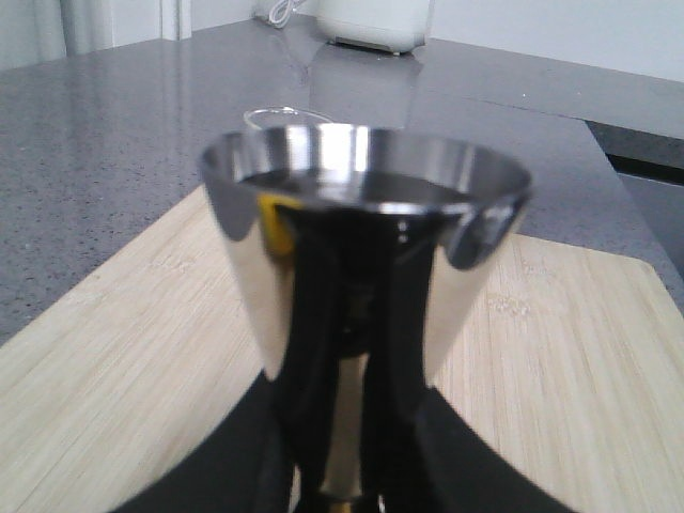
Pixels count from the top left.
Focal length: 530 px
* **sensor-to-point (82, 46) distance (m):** 0.669
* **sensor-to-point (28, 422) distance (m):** 0.166
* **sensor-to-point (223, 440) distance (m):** 0.072
